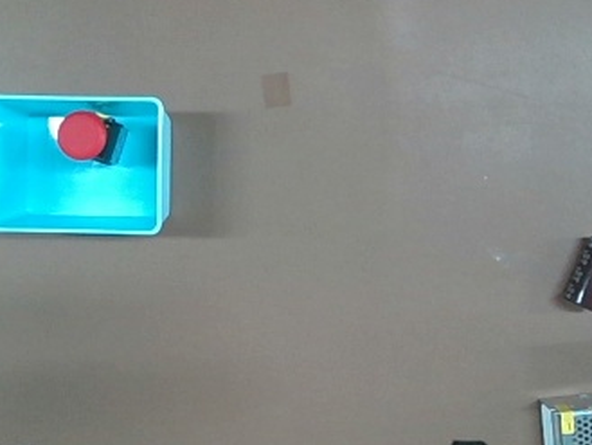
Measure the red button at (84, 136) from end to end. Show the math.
Real size ≈ 3.7 cm
Endpoints: (58, 136), (107, 136)
Size in the image = 107 - 58 = 49 px
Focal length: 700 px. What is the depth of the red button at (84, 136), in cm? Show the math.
Depth = focal length × real size / size in the image = 700 × 3.7 / 49 = 52.9 cm
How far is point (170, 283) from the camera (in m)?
0.621
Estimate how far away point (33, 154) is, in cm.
61.8
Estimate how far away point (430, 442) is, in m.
0.623
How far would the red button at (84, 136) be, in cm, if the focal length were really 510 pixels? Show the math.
Depth = focal length × real size / size in the image = 510 × 3.7 / 49 = 38.5 cm
